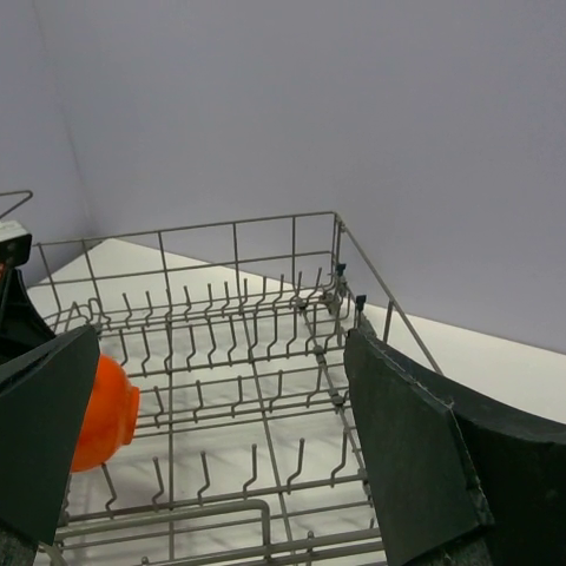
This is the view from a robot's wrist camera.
How far off are the gripper fingertips from the orange bowl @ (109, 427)? Tell me briefly.

Around 0.273 meters to the orange bowl.

